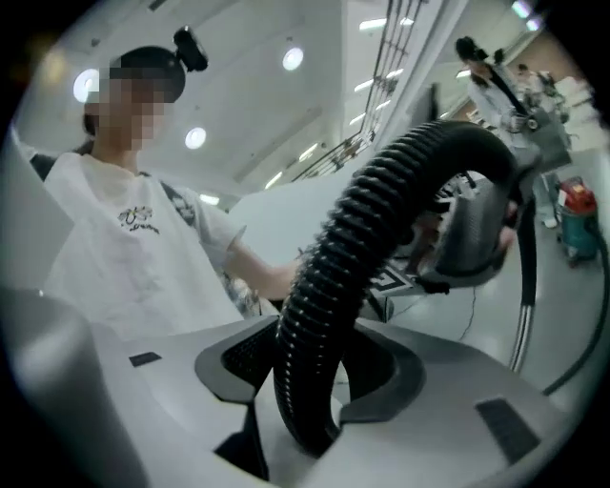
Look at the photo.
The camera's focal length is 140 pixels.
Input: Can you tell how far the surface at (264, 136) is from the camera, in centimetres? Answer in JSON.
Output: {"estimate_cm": 477.1}
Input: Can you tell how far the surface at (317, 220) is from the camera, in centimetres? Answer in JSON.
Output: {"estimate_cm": 397.5}
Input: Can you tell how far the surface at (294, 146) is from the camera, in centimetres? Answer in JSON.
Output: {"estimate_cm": 624.3}
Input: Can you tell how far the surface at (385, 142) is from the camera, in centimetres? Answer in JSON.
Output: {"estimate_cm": 382.6}
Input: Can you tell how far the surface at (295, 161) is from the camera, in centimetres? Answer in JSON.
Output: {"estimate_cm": 745.2}
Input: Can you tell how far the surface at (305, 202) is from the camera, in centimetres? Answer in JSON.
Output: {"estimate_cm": 397.7}
